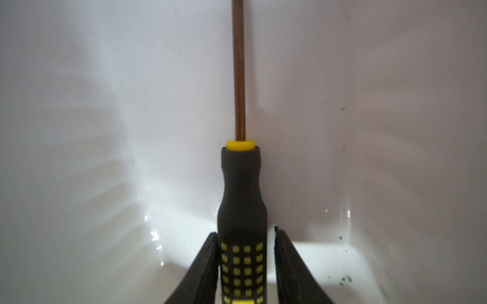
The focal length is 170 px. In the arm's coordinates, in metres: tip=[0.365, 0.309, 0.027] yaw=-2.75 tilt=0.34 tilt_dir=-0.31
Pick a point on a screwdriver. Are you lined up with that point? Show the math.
Screwdriver: pixel (242, 211)
Where the gripper would land: (243, 248)
Error right in the image: about 0.003 m
Error up in the image: about 0.028 m
Image right, in the arm's axes = (cos(yaw), sin(yaw)) = (cos(-2.75), sin(-2.75)) = (-0.924, -0.382)
Image up, in the arm's axes = (-sin(yaw), cos(yaw)) = (0.382, -0.924)
Move = error right * image right + error up * image up = 0.003 * (-0.924, -0.382) + 0.028 * (0.382, -0.924) = (0.008, -0.027) m
Target = tip + move = (0.365, 0.309) + (0.008, -0.027) = (0.373, 0.282) m
Distance to move = sqrt(0.008^2 + (-0.027)^2) = 0.028 m
Lined up (within 0.02 m)? 0.028 >= 0.02, so no
